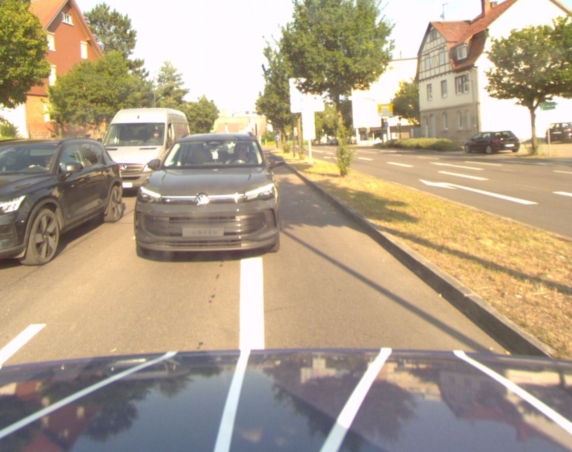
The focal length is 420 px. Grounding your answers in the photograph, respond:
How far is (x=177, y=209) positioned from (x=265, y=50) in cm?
1954

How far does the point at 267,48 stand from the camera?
21.4m

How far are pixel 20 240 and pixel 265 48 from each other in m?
20.9

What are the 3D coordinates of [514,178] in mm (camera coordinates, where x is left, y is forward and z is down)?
(-7498, 14534, -1666)

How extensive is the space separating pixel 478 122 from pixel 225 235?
34.1m

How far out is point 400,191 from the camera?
1113 cm

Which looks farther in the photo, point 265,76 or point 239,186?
point 265,76

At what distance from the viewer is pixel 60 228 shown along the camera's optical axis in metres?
5.64

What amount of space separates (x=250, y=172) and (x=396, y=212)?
309 cm

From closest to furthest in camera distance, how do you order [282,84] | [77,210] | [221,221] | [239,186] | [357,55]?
1. [221,221]
2. [239,186]
3. [77,210]
4. [357,55]
5. [282,84]

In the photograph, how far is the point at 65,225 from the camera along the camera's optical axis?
5819 millimetres

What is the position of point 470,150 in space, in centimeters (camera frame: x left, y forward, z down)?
(-1234, 2894, -522)

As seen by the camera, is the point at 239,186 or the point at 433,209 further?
the point at 433,209

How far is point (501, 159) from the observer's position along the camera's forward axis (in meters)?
23.7

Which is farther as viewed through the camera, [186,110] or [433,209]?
[186,110]

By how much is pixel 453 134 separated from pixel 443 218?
33185mm

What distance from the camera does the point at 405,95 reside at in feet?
164

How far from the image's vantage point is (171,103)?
46.7 metres

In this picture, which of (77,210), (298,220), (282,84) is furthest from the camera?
(282,84)

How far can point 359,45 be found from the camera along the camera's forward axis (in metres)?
11.3

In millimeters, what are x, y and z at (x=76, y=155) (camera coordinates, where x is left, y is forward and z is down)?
(3473, 6490, -1145)

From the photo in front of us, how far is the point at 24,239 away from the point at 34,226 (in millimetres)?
253

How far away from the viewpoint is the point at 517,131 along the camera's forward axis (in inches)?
1323
